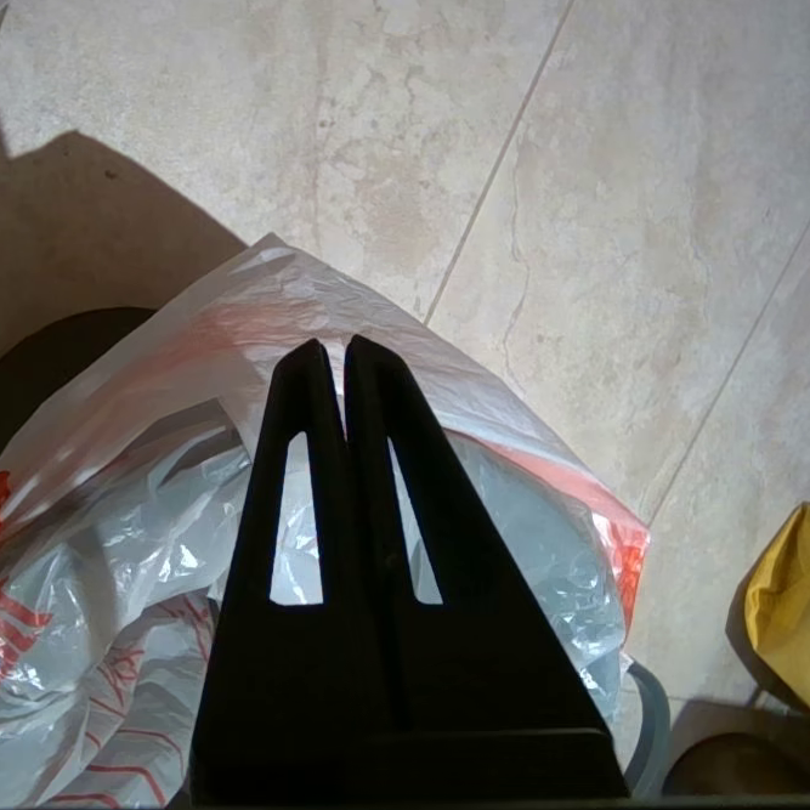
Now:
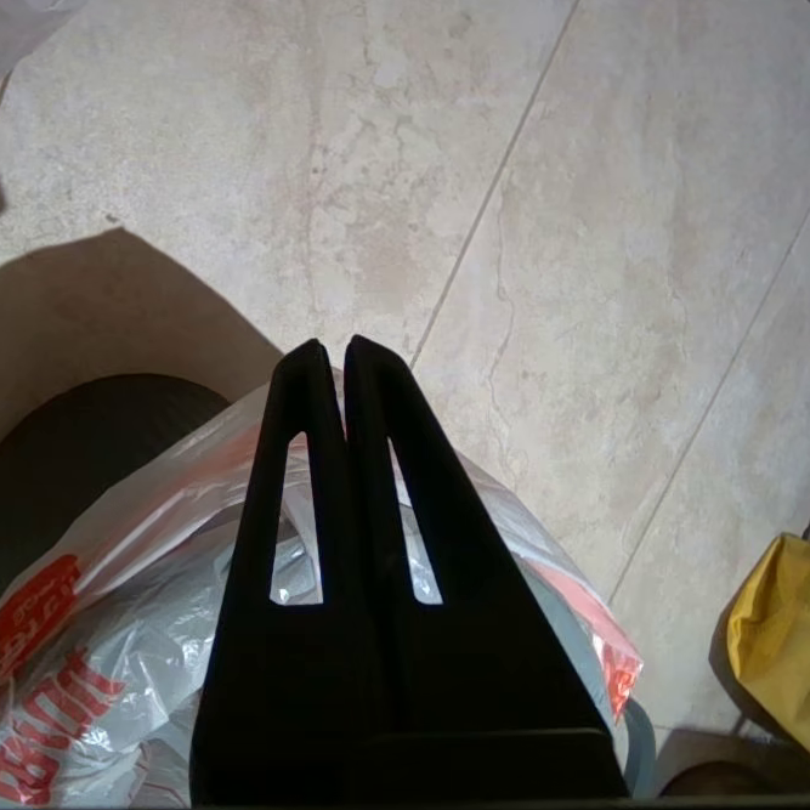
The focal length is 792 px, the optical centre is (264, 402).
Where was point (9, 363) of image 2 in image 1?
[6, 326]
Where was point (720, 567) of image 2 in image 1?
[739, 537]
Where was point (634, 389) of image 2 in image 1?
[653, 353]
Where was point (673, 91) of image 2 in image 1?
[698, 40]
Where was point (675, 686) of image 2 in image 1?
[691, 658]
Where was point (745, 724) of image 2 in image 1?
[761, 696]
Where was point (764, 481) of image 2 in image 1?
[786, 449]
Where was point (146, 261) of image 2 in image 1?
[146, 220]
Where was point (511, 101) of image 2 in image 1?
[528, 50]
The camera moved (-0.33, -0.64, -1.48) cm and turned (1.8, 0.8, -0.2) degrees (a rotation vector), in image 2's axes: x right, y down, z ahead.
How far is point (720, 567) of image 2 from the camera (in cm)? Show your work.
In image 1: (739, 537)
Lens distortion: small
Without the rotation = (739, 537) rotated by (-1.8, -0.8, 0.2) degrees = (726, 563)
Parallax in x = 726 − 720 = 6 px, too small to triangulate
Depth ≈ 72.7 cm
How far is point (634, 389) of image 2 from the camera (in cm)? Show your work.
In image 1: (653, 353)
Lens distortion: small
Without the rotation = (653, 353) rotated by (-1.8, -0.8, 0.2) degrees = (639, 380)
Parallax in y = 380 − 389 = -9 px, too small to triangulate
Depth ≈ 62.6 cm
